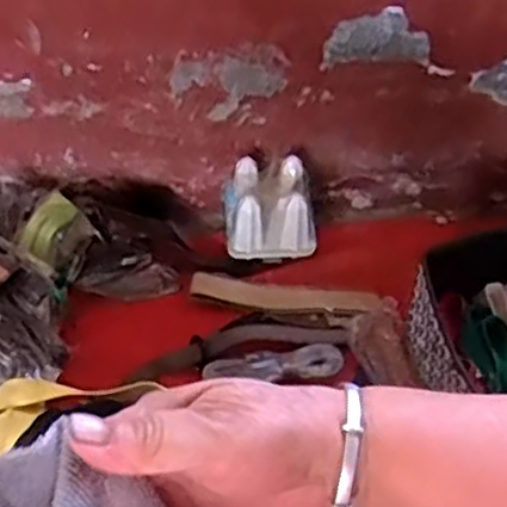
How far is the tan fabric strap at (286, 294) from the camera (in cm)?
107.1
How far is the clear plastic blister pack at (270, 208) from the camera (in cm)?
109.9
